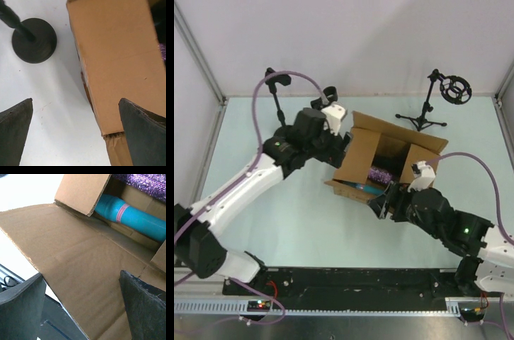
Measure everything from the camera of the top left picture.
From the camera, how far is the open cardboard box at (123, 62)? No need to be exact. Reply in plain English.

Looks like 220 mm.

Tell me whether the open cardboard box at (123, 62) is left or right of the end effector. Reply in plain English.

Right, that's it.

